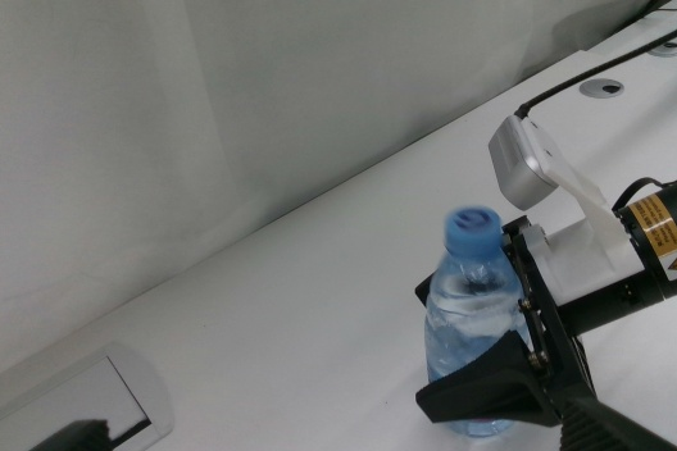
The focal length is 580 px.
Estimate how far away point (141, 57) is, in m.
0.444
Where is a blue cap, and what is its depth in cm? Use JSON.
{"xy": [475, 222], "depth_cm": 30.0}
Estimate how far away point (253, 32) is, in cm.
49.6
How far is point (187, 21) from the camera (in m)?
0.454
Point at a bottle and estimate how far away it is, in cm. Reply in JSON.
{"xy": [477, 294], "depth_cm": 30.4}
